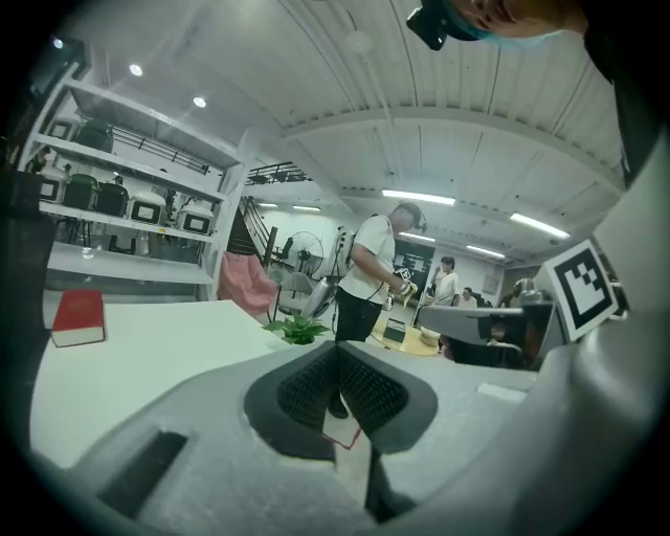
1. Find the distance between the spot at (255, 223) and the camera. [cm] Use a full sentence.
The spot at (255, 223) appears at a camera distance of 550.3cm.
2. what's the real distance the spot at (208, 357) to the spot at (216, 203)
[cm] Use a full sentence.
Going straight from the spot at (208, 357) to the spot at (216, 203) covers 189.8cm.
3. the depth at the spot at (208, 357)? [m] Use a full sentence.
Measured from the camera, the spot at (208, 357) is 0.380m away.
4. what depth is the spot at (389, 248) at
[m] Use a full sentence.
Along the camera's viewing axis, the spot at (389, 248) is 1.099m out.
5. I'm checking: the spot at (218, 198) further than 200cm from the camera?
nope
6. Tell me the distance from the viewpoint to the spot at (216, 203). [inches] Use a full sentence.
The distance between the lens and the spot at (216, 203) is 62.6in.
